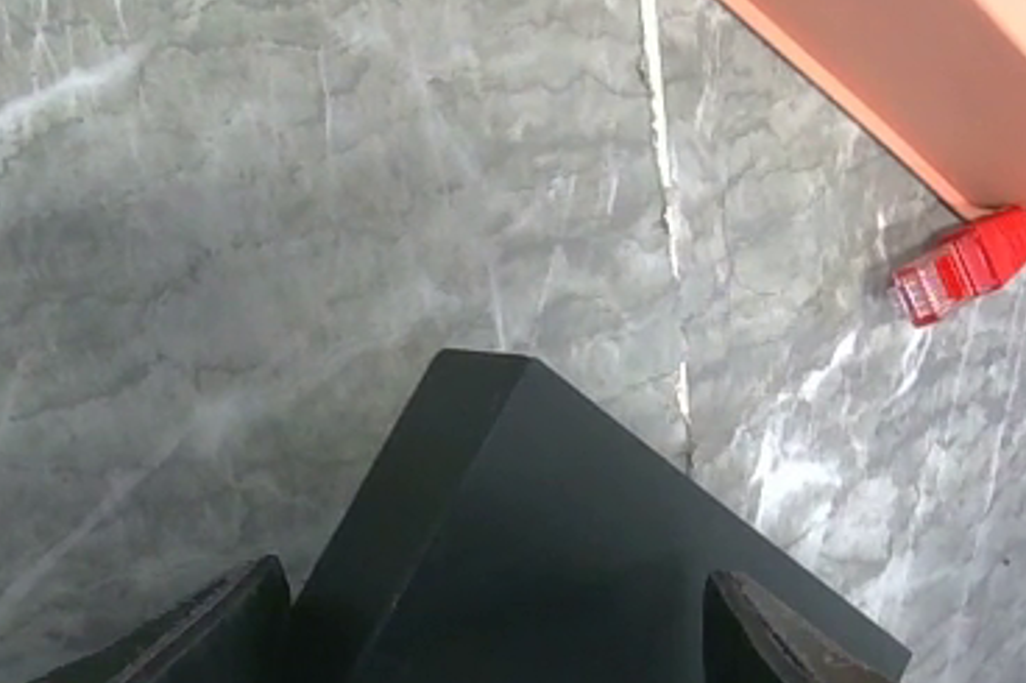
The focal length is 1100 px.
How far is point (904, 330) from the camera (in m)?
0.221
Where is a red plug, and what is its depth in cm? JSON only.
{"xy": [991, 249], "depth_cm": 20.9}
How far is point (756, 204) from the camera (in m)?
0.195
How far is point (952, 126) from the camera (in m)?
0.200
